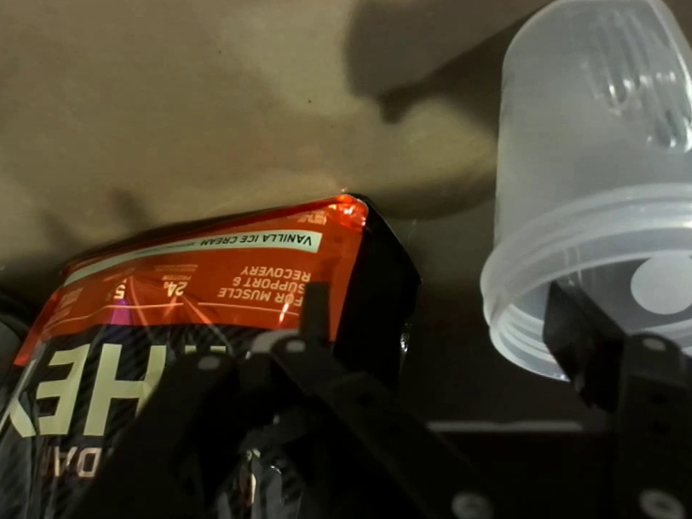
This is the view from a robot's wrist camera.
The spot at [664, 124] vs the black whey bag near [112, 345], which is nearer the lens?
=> The spot at [664, 124] is closer.
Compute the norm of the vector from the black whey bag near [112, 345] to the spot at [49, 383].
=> It's about 5 cm.
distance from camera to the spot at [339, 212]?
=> Looks like 33 cm.
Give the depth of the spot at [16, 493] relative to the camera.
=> I'd say 32 cm.
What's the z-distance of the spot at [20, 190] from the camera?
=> I'd say 37 cm.
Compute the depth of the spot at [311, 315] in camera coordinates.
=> Roughly 14 cm.
